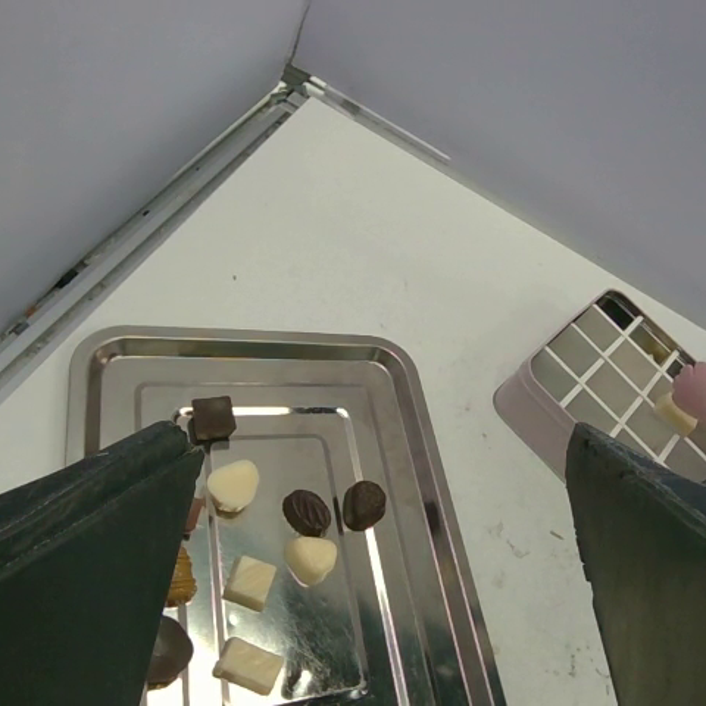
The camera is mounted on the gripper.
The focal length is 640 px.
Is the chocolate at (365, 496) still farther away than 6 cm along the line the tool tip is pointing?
Yes.
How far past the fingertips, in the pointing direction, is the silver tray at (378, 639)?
Along where the gripper points, the separation between its tips and the silver tray at (378, 639) is 3.8 cm.
